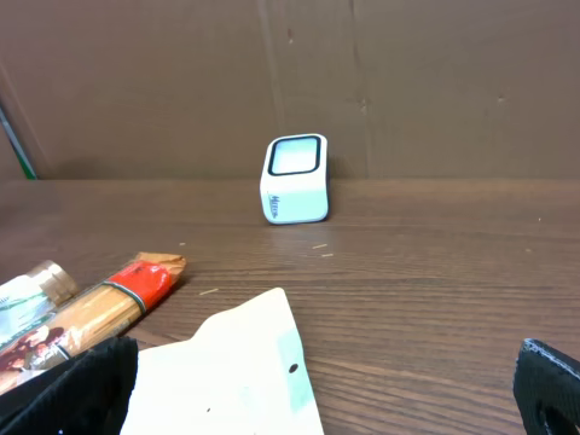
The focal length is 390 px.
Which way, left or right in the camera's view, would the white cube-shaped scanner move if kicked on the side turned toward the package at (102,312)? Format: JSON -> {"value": "right"}
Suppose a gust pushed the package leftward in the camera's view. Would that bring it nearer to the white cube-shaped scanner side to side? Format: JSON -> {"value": "no"}
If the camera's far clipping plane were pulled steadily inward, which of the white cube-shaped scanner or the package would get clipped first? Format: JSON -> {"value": "the white cube-shaped scanner"}
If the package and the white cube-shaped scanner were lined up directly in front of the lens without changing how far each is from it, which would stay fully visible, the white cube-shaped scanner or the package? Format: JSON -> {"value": "the package"}
